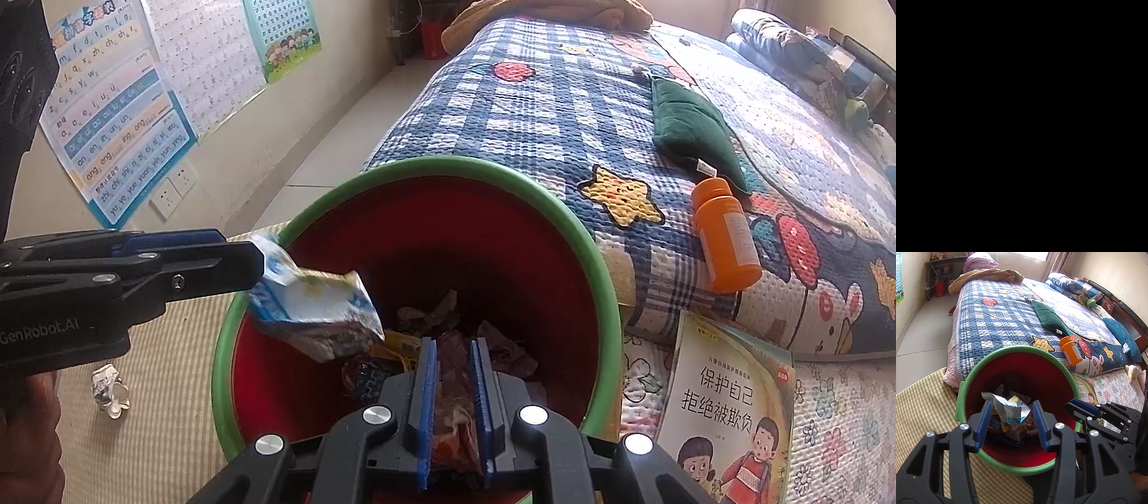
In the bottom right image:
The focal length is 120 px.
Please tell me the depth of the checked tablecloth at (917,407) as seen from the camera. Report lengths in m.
0.212 metres
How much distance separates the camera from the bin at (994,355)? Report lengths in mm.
218 millimetres
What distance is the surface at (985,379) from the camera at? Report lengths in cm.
25.8 centimetres
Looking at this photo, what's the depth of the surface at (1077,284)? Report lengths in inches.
45.5 inches
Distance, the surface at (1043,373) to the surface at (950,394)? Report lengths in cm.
24.6 centimetres
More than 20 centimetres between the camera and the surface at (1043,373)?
Yes
